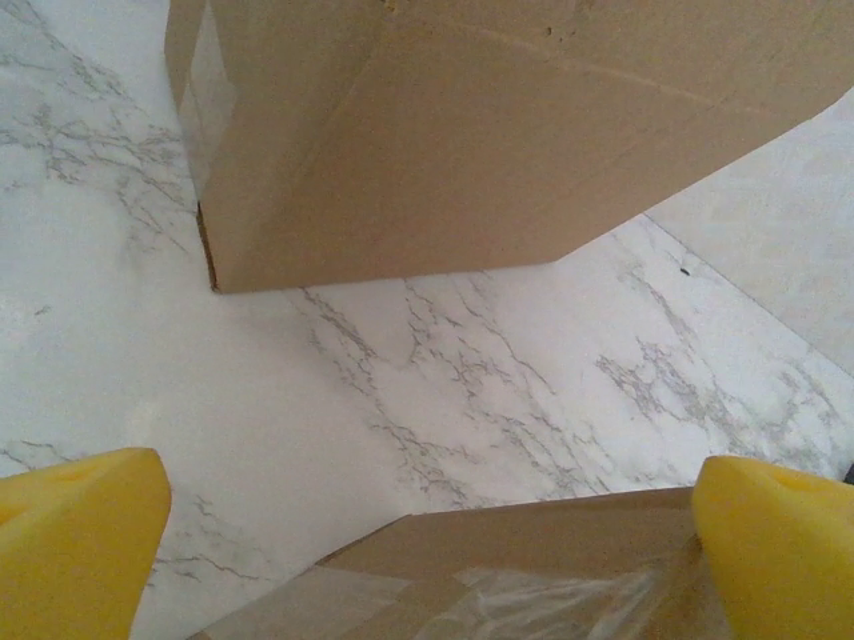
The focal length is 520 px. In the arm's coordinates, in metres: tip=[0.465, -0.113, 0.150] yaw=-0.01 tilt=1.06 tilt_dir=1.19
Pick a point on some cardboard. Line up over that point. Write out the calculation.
Cardboard: pixel (392, 139)
Spot straight below the gripper: (236, 519)
Offset right in the picture ≈ -0.003 m
Offset up in the picture ≈ 0.095 m
Picture right, in the arm's axes = (cos(yaw), sin(yaw)) = (cos(-0.01), sin(-0.01)) = (1.000, -0.010)
Picture up, in the arm's axes = (-sin(yaw), cos(yaw)) = (0.010, 1.000)
Move = offset right * picture right + offset up * picture up = -0.003 * (1.000, -0.010) + 0.095 * (0.010, 1.000) = (-0.002, 0.095) m
New position = tip + move = (0.465, -0.113) + (-0.002, 0.095) = (0.463, -0.018) m
Distance to move = sqrt((-0.002)^2 + 0.095^2) = 0.095 m
Lined up to begin with (within 0.02 m)? 0.095 >= 0.02, so no
